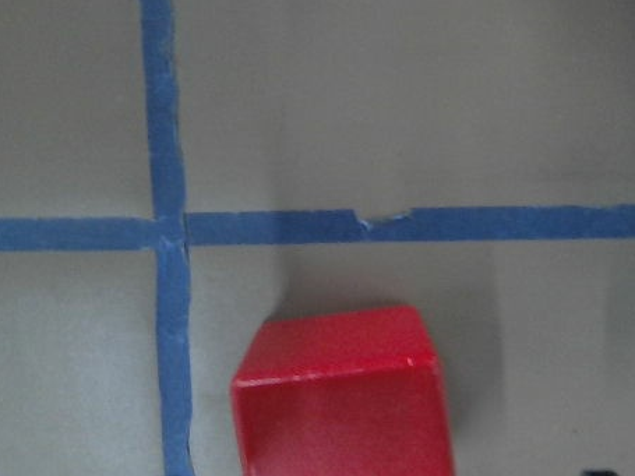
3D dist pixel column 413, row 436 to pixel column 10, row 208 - 13.4 cm
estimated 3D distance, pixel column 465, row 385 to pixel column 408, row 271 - 4.0 cm
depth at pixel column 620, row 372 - 19.2 cm
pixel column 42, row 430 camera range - 20.4 cm
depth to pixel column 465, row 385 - 19.5 cm
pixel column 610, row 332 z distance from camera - 19.0 cm
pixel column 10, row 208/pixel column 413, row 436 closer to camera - pixel column 413, row 436
